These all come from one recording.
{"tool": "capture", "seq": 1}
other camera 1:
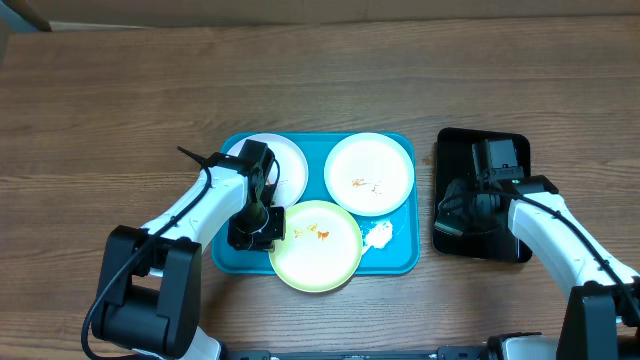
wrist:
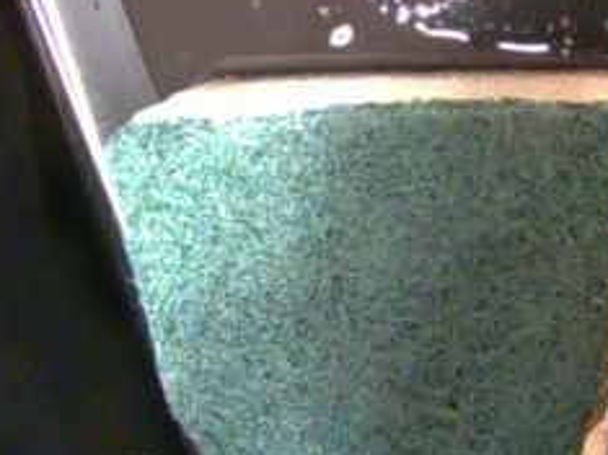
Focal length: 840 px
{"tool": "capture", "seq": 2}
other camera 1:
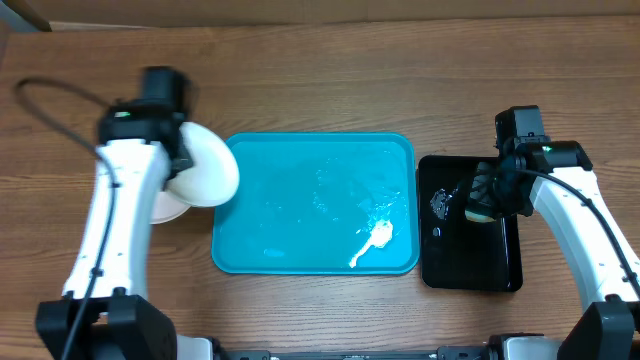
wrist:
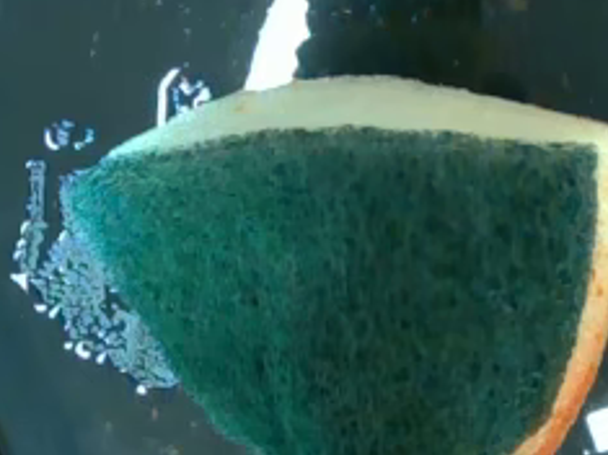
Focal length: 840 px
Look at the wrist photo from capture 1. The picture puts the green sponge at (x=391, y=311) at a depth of 8.3 centimetres.
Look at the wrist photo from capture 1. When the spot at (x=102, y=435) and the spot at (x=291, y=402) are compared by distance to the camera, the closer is the spot at (x=291, y=402).
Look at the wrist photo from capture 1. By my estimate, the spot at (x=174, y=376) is 9.1 centimetres from the camera.
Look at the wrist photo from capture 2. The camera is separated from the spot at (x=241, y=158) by 7.9 centimetres.
